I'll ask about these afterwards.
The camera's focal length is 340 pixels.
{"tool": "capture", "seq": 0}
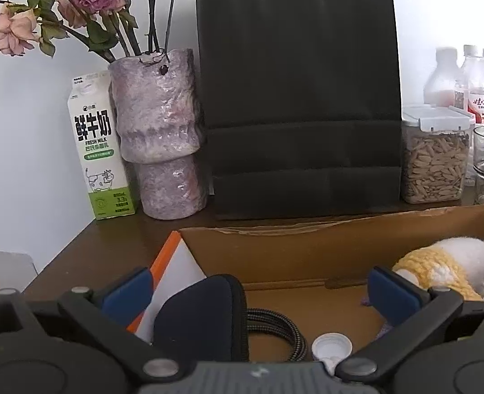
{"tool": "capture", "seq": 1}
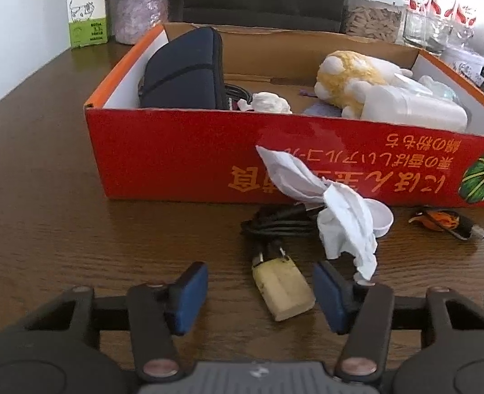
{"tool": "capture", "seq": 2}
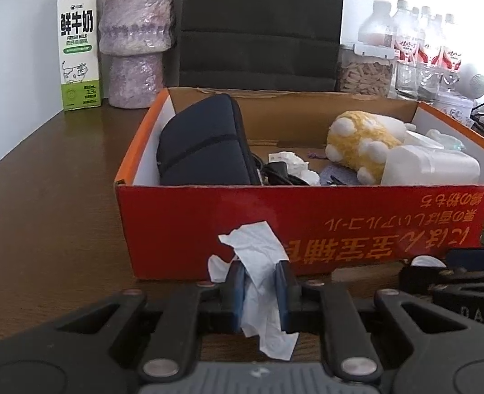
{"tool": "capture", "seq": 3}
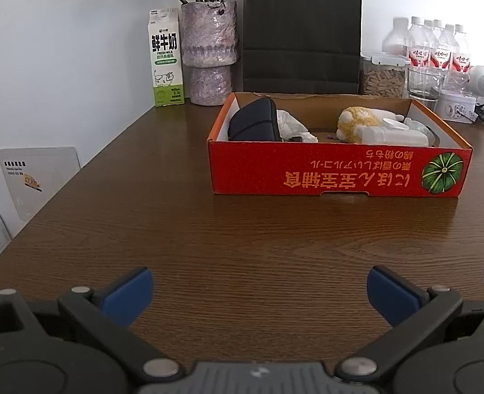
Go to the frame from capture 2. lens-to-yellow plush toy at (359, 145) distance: 31.3 centimeters.
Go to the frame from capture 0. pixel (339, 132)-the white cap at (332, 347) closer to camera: The white cap at (332, 347).
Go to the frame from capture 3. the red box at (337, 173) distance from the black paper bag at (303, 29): 42.3 centimeters.
